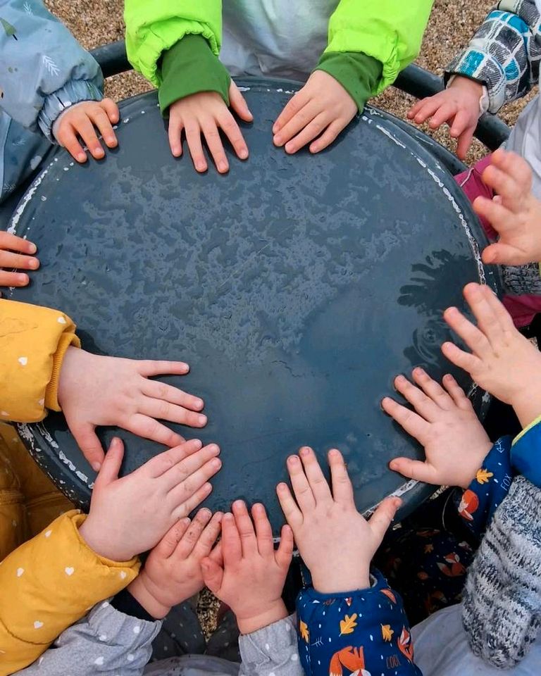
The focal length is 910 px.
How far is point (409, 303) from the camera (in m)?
0.818
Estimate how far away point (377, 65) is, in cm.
89.2
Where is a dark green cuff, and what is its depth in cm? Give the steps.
Location: (191, 72)
Edges: (158, 90), (218, 58)
Size in pixels = √((218 − 158)² + (90 − 58)²) = 68 px
Real size ≈ 6.3 cm
Depth = focal length × real size / size in pixels = 910 × 6.3 / 68 = 84.3 cm
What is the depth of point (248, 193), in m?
0.830
